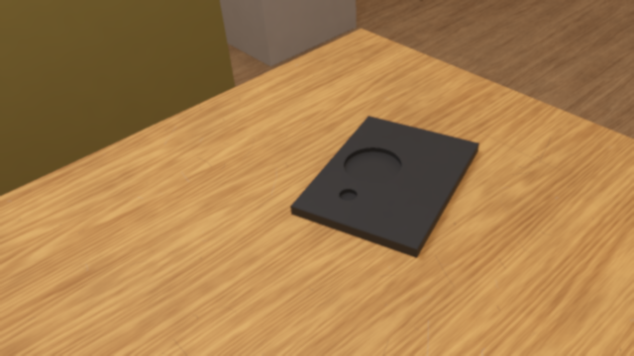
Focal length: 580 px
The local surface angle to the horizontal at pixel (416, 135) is 0°.
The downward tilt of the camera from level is 39°.
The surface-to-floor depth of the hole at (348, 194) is 0.004 metres.
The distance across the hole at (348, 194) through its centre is 0.013 metres.
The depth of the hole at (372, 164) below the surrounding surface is 0.004 metres.
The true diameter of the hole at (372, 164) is 0.043 metres.
